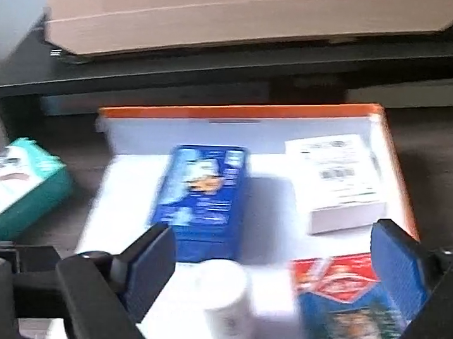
**If a cloth is pulled across the picture starting from the left edge, which gets covered first: the small white bottle at 229,303 or the red-and-blue packet at 349,307?**
the small white bottle

**Panning a tight window horizontally from the small white bottle at 229,303 toward the red-and-blue packet at 349,307: is that a pan to the right or left?**
right

